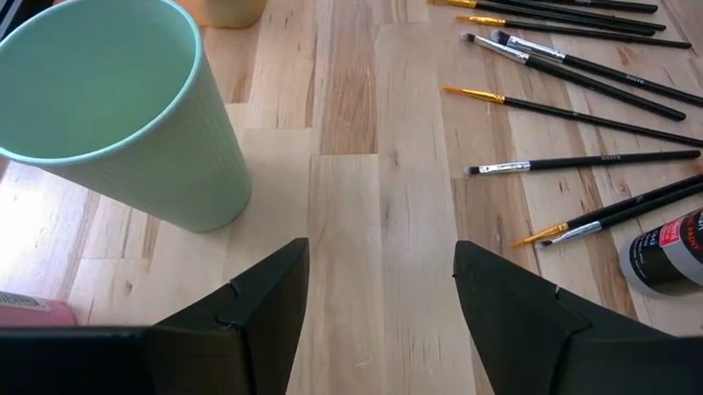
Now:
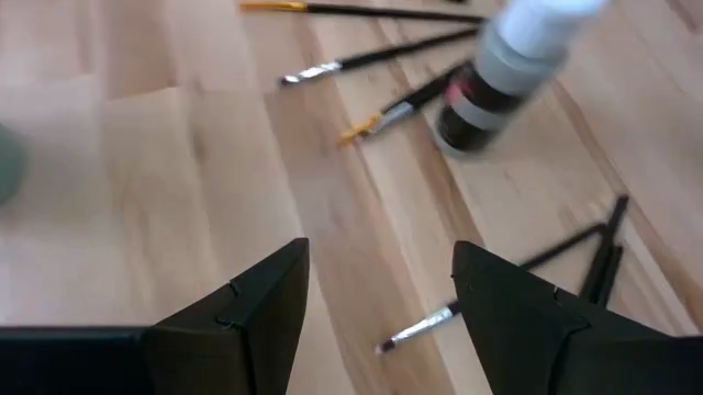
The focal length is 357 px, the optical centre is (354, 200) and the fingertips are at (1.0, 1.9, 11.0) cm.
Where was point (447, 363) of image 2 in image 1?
out of view
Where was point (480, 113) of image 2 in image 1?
[696, 267]
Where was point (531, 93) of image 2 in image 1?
out of view
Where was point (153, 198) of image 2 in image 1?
[341, 251]
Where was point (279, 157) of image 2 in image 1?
[457, 243]
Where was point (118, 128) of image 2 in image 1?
[323, 182]
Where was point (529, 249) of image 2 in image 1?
out of view
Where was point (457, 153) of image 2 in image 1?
[648, 290]
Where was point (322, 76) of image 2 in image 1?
[510, 171]
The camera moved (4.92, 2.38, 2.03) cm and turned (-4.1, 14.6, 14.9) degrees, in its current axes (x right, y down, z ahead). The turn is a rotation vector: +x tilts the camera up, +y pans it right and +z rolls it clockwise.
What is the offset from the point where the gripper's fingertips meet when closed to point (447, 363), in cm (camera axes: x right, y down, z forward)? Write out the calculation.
Same point in image 1: out of view, so can't triangulate
Depth ≈ 16.4 cm
Right of the camera = (x - centre x) · depth / focal length = (447 - 354) · 16.4 / 357 = 4.3 cm
Down from the camera = (y - centre y) · depth / focal length = (363 - 200) · 16.4 / 357 = 7.5 cm
From the fingertips = (right, down, depth) - fingertips = (4.3, 7.5, 16.4) - (1.0, 1.9, 11.0) = (3.3, 5.6, 5.4) cm
Would the fingertips close on that exact spot? no
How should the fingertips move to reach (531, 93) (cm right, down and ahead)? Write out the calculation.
Same point in image 1: out of view, so can't triangulate
Depth ≈ 14.9 cm
Right of the camera = (x - centre x) · depth / focal length = (531 - 354) · 14.9 / 357 = 7.4 cm
Down from the camera = (y - centre y) · depth / focal length = (93 - 200) · 14.9 / 357 = -4.5 cm
From the fingertips = (right, down, depth) - fingertips = (7.4, -4.5, 14.9) - (1.0, 1.9, 11.0) = (6.4, -6.4, 3.9) cm
Would the fingertips close on that exact spot? no
